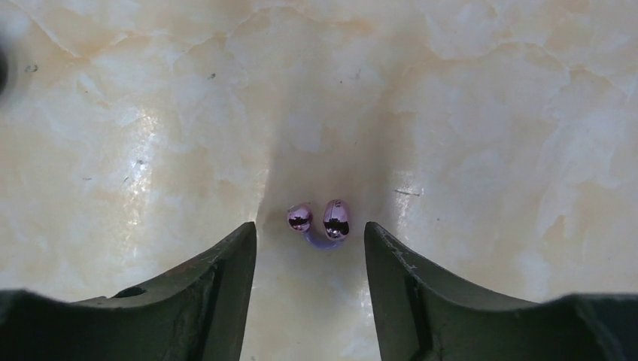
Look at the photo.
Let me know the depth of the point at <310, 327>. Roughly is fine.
around 17 centimeters

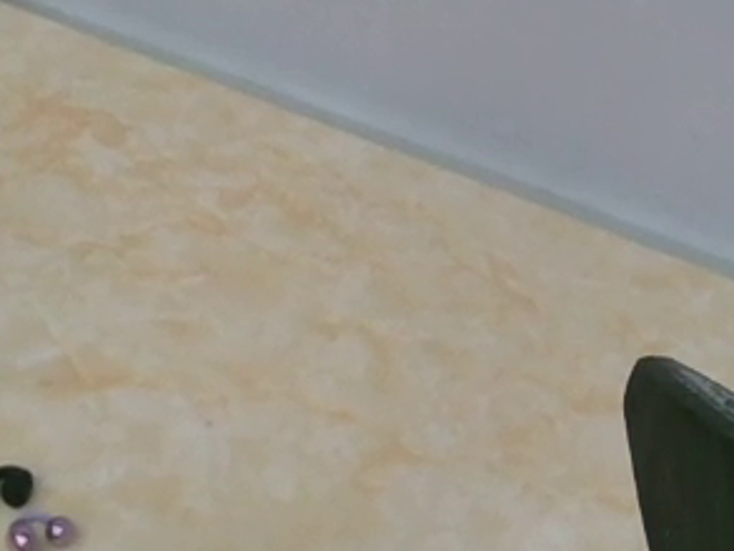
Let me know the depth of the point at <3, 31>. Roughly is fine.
around 75 centimeters

